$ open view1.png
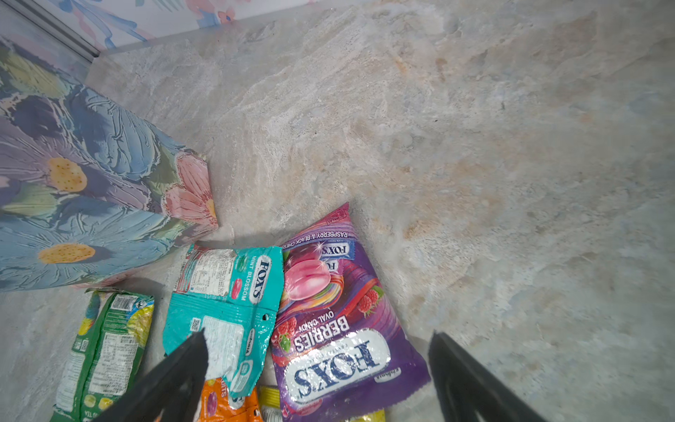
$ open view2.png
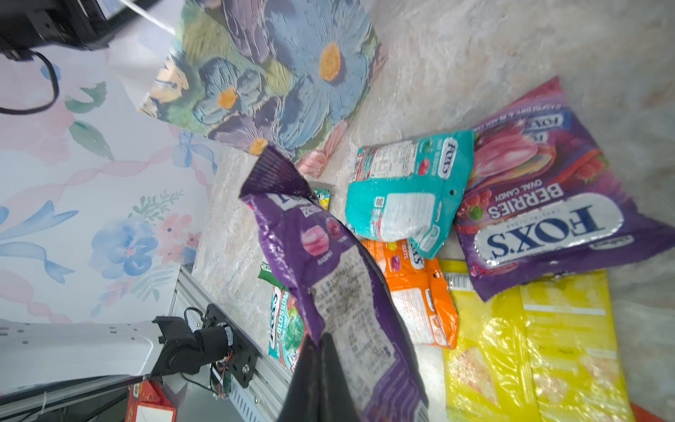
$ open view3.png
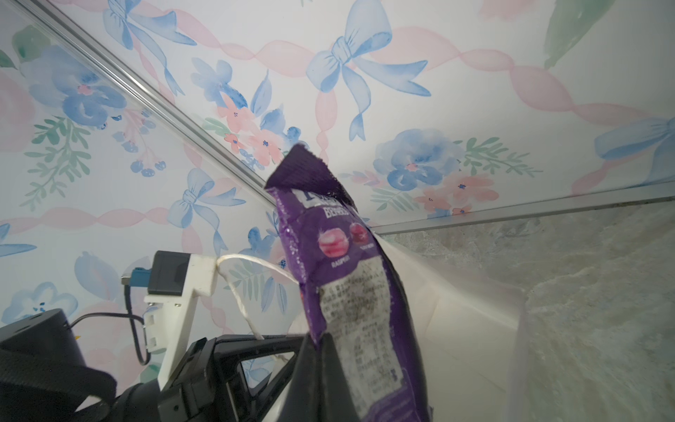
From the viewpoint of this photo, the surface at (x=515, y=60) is 28.2 cm away.
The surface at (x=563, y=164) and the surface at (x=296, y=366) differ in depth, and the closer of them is the surface at (x=296, y=366).
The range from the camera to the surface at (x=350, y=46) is 33.2 cm.
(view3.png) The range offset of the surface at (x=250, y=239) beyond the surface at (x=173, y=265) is 46.5 cm.
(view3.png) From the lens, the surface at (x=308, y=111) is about 44.2 cm away.
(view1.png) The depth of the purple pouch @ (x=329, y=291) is 21.6 cm.
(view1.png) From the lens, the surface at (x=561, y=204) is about 19.9 cm away.
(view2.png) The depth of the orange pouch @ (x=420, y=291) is 26.2 cm.
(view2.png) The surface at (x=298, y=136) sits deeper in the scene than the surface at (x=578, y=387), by 13.2 cm.
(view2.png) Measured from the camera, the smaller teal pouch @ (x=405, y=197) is 26.9 cm away.
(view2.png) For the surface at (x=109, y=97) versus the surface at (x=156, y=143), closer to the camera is the surface at (x=109, y=97).
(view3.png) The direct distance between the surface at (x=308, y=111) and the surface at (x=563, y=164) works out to 41.2 cm.
